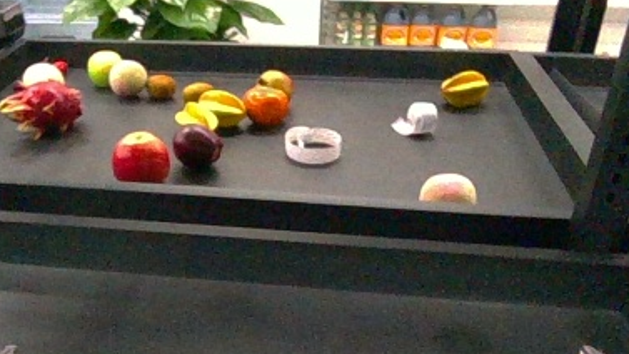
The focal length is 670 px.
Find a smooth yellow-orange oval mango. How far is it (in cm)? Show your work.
Pixel: (464, 89)
Edge pixels: (441, 90), (489, 90)
Size in pixels = 489 − 441 = 48 px
True size ≈ 9.8 cm
Depth = focal length × true size / size in pixels = 670 × 9.8 / 48 = 136.8 cm
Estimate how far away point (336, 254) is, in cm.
81.7
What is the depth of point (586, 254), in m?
0.79
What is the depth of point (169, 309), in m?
0.81
